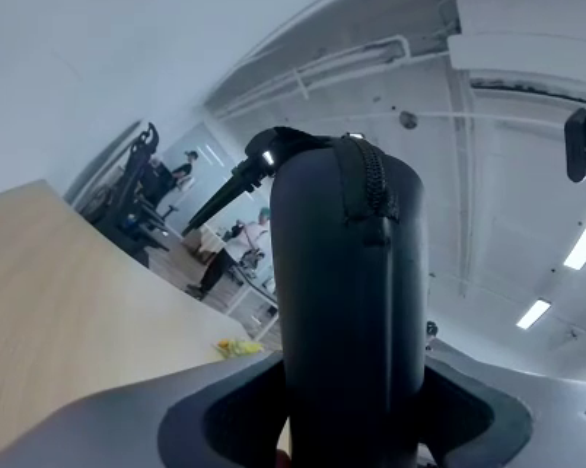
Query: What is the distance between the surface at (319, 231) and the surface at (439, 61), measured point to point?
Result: 8.7 ft
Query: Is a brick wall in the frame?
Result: No
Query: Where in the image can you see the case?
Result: (349, 341)
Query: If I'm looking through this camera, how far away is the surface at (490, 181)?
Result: 6.5 ft
